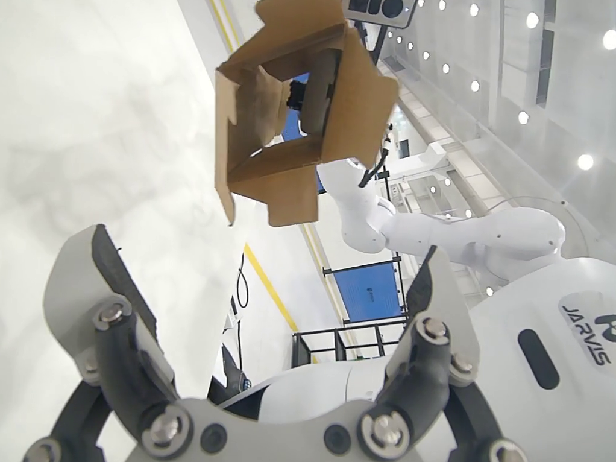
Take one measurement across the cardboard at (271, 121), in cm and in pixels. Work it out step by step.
Real size ≈ 11.0 cm
Edge pixels: (216, 157), (370, 57)
Apparent size = √((370 − 216)² + (157 − 57)²) = 184 px
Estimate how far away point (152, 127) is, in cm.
37.9
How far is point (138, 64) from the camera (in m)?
0.37
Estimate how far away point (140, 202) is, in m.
0.34
